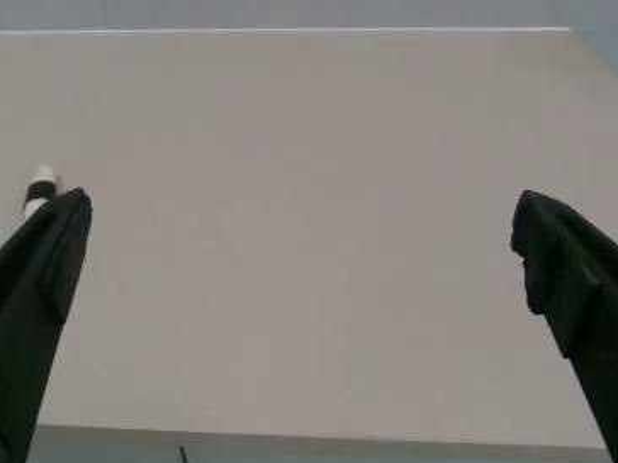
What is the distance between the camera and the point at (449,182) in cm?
48.2cm

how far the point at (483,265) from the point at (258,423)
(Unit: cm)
20.1cm

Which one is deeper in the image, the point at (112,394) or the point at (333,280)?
the point at (333,280)

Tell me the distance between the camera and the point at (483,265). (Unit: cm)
41.2cm

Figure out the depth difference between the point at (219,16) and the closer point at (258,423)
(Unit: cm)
44.3cm

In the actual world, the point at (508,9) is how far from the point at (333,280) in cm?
56.1cm

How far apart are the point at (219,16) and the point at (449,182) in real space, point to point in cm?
45.0cm

